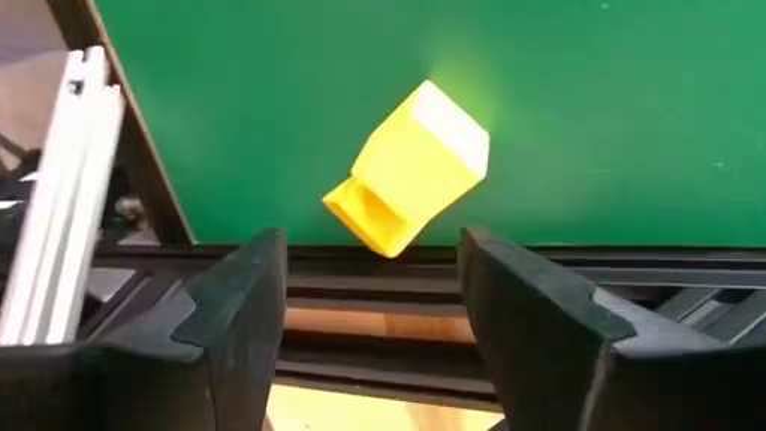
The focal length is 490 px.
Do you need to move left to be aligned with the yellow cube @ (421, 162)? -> Nope.
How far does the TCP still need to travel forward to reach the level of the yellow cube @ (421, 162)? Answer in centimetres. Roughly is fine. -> Measured along the approach axis, the fingertips are short of the yellow cube @ (421, 162) by 5 centimetres.
